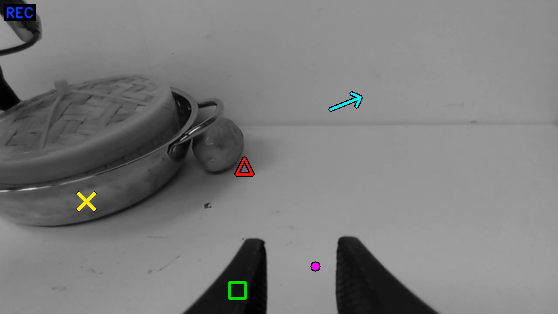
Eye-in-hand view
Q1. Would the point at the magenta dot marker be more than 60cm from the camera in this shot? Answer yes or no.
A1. No

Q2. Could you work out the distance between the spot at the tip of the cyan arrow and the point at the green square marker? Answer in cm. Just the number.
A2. 47.5

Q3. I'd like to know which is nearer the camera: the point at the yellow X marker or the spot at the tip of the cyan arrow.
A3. point at the yellow X marker

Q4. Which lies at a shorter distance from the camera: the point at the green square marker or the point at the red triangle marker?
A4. point at the green square marker

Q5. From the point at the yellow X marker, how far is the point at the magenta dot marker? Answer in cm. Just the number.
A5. 21.9

